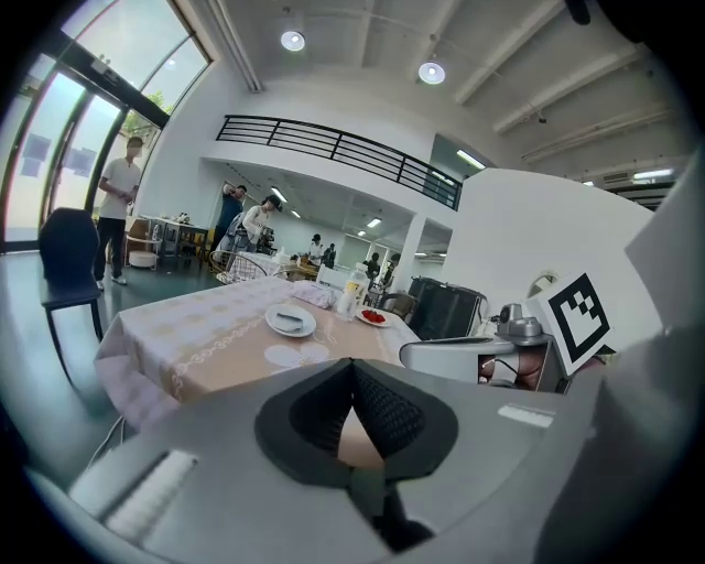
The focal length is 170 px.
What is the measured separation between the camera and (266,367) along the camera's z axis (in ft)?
0.715

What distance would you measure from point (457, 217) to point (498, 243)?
1.427 m

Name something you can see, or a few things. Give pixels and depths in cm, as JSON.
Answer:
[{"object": "white plate", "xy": [292, 321], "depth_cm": 36.4}]

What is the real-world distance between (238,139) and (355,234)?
4.024m

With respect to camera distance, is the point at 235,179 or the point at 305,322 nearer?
the point at 305,322

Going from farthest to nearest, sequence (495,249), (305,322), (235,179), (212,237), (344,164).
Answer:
(235,179) > (344,164) > (212,237) > (495,249) > (305,322)

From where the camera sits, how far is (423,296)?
2567mm

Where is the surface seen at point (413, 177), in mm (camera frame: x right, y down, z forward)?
(1360, -2232, 3230)

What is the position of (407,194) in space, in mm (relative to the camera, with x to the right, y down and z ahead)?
(1157, -1780, 3197)

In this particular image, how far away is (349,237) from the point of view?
5.133 m

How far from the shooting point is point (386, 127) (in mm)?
2987

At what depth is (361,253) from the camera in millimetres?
5170

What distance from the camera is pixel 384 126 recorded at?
2981 millimetres

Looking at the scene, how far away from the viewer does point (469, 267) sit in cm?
255.5

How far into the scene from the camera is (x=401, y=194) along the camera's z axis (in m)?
3.184

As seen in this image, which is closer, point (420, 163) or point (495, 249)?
point (495, 249)

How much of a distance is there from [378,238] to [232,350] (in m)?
5.051

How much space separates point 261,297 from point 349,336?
294mm
